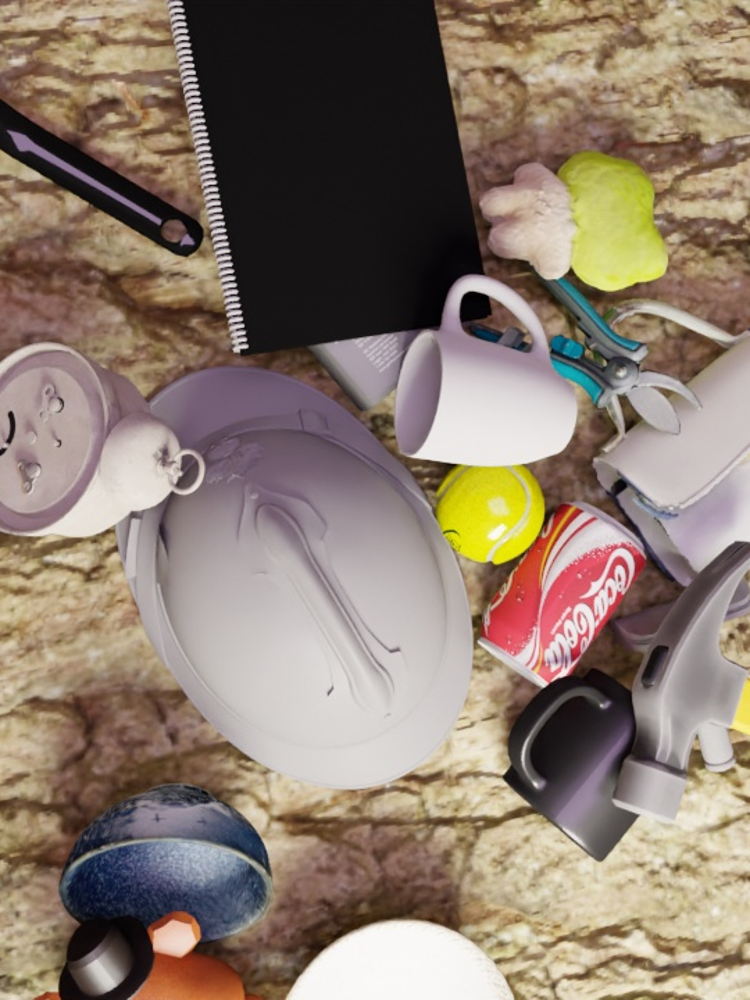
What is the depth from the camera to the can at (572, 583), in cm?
77.4
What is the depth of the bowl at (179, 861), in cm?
71.6
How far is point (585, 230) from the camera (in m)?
0.77
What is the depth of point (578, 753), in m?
0.72
